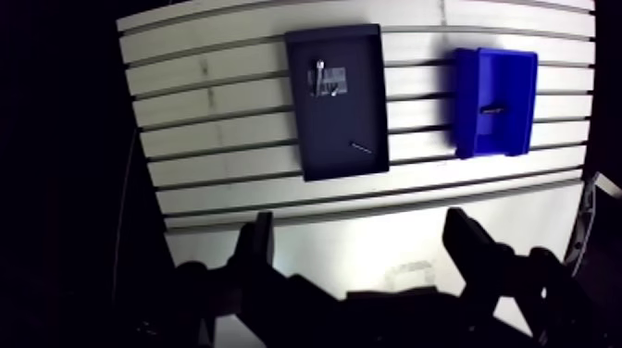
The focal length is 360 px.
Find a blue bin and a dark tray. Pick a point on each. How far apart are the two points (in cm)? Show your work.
Blue bin: pixel (466, 92), depth ≈ 44.6 cm
Dark tray: pixel (338, 111), depth ≈ 49.1 cm
Offset in the image plane ≈ 18.2 cm
Depth offset = 49.1 − 44.6 = 4.5 cm
Distance = √(offset in the image plane² + depth offset²) = √(18.2² + 4.5²) = 18.7 cm
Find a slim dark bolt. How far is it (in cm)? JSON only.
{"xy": [361, 148], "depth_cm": 50.9}
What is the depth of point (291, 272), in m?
0.597
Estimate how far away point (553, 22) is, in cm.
43.2
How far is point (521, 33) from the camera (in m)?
0.449
